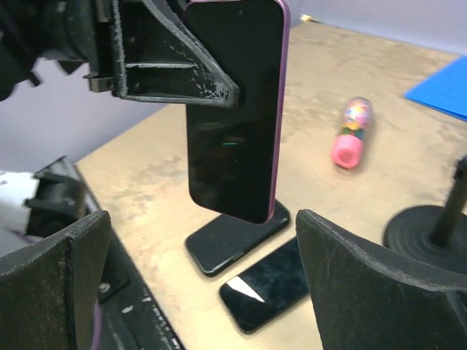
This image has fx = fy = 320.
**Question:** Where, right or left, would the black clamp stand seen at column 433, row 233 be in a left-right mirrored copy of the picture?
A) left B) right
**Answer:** A

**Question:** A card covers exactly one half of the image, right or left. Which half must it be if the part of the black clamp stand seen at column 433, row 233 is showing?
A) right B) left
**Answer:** B

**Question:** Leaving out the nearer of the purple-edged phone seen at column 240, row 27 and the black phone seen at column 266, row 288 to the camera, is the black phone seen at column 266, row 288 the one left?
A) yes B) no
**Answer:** A

